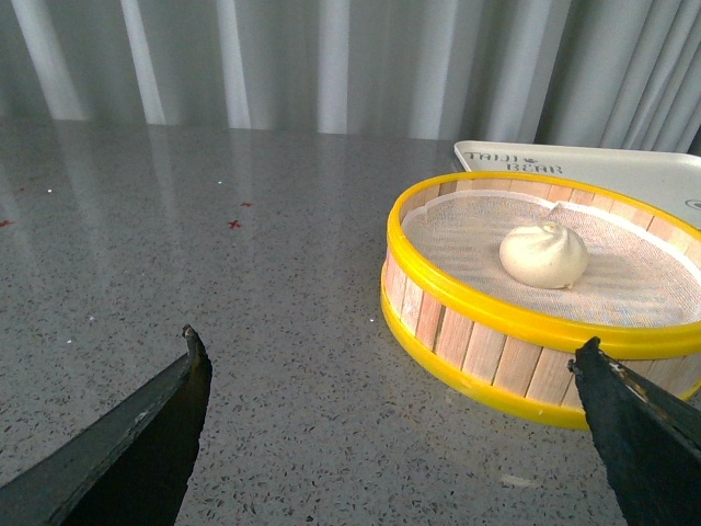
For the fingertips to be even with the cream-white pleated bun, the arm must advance 180 mm.
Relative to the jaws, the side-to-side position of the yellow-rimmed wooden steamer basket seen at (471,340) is 57 mm right.
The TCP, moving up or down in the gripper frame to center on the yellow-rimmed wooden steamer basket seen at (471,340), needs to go 82 mm down.
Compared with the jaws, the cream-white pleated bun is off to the right.
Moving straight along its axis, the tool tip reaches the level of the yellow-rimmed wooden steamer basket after 108 mm.
